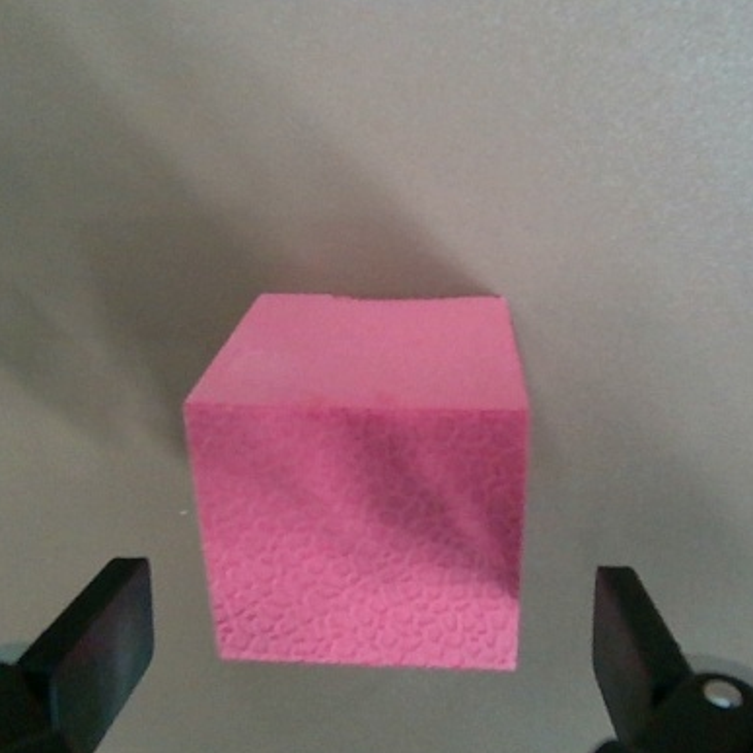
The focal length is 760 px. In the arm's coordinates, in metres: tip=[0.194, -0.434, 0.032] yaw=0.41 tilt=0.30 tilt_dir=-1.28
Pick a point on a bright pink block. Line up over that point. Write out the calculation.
Bright pink block: pixel (358, 427)
Spot straight below the gripper: (375, 602)
Gap right in the image ≈ 0.002 m
Gap up in the image ≈ 0.054 m
Image right, in the arm's axes = (cos(yaw), sin(yaw)) = (cos(0.41), sin(0.41)) = (0.917, 0.399)
Image up, in the arm's axes = (-sin(yaw), cos(yaw)) = (-0.399, 0.917)
Move = gap right * image right + gap up * image up = 0.002 * (0.917, 0.399) + 0.054 * (-0.399, 0.917) = (-0.020, 0.050) m
Target = tip + move = (0.194, -0.434) + (-0.020, 0.050) = (0.174, -0.384) m
Distance to move = sqrt((-0.020)^2 + 0.050^2) = 0.054 m
Already lined up (within 0.02 m)? 0.054 >= 0.02, so no
